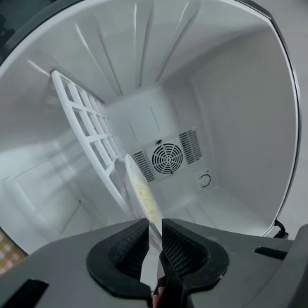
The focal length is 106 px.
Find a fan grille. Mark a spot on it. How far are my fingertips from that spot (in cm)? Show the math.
Where the fingertips would meet: at (160, 216), depth ≈ 11.0 cm
Fan grille: at (166, 156), depth ≈ 26.1 cm
Forward = object depth - fingertip depth = 26.1 - 11.0 = 15.1 cm
Right of the fingertips ≈ 2.6 cm
Down from the fingertips ≈ -7.9 cm
Straight-line distance = √(forward² + right² + down²) = √(15.1² + 2.6² + (-7.9)²) = 17.2 cm
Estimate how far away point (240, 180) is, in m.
0.210
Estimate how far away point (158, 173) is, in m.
0.280
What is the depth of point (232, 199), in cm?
25.5
